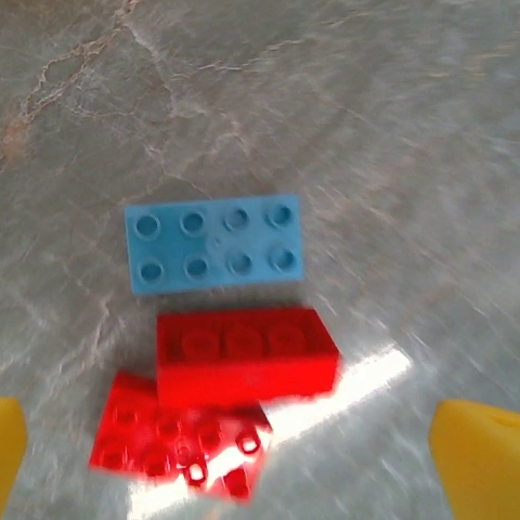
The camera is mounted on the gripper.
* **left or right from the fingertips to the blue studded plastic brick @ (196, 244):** Left
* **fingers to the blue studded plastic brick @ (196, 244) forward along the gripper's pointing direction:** 0.072 m
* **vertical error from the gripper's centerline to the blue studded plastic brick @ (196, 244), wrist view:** 0.010 m up
